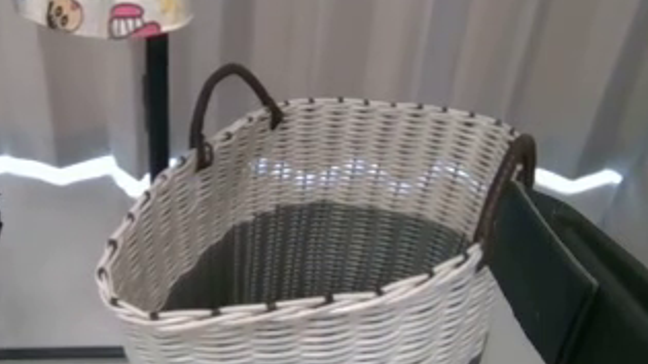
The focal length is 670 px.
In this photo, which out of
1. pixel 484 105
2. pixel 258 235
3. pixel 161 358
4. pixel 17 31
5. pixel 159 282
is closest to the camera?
pixel 161 358

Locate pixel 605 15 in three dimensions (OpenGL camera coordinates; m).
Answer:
(0.542, 0.325, -1.446)

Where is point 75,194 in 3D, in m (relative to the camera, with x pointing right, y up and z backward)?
(-0.524, -0.025, -1.332)

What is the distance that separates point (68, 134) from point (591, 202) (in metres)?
1.152

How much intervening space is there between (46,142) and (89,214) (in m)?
0.209

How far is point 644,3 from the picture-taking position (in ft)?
4.699

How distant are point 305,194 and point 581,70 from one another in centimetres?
84.6

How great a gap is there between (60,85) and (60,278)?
42.3 centimetres

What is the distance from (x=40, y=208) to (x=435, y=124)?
0.826 m

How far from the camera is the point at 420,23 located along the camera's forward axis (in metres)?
1.394

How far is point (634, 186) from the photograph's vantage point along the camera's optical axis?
4.813 ft

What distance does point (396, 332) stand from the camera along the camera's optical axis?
541 mm

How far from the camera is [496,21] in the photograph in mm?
1416

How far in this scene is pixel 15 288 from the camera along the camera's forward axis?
1.094 m

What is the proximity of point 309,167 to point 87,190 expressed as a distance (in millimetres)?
667

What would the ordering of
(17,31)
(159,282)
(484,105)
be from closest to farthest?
(159,282)
(17,31)
(484,105)

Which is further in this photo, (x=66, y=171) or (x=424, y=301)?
(x=66, y=171)

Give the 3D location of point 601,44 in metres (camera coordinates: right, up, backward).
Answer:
(0.548, 0.275, -1.480)

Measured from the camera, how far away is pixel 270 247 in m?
0.927

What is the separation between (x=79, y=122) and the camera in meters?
1.377

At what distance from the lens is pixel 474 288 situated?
57.8 cm

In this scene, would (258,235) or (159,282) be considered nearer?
(159,282)

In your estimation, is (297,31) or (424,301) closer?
(424,301)
